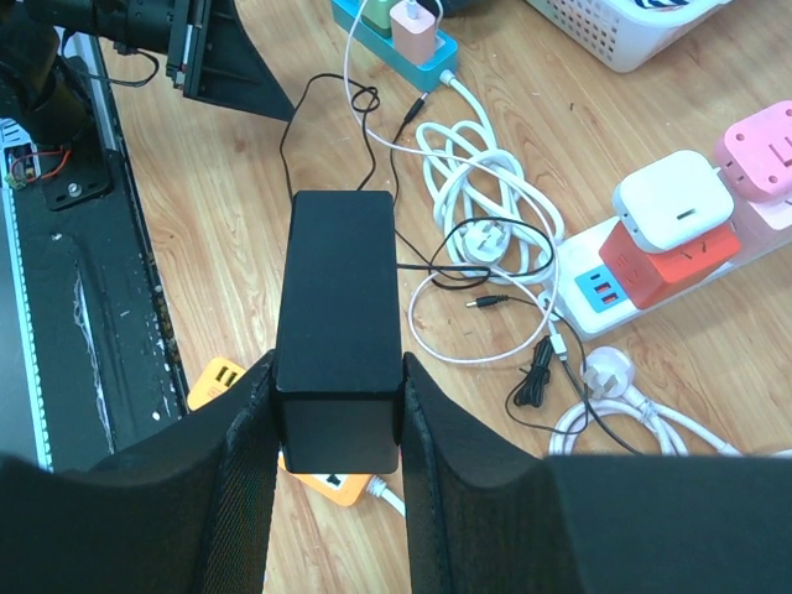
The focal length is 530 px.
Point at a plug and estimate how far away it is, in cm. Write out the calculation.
Location: (672, 198)
Endpoints: (625, 224), (718, 178)
Size in pixels = √((718 - 625)² + (224 - 178)²) = 104 px
Physical size ≈ 6.8 cm
Distance = focal length × physical size / size in pixels = 530 × 6.8 / 104 = 34.7 cm
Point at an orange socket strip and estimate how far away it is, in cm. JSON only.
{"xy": [340, 488], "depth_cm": 39.1}
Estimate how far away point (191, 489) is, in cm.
6.6
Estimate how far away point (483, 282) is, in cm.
46.5
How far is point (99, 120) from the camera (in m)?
0.585
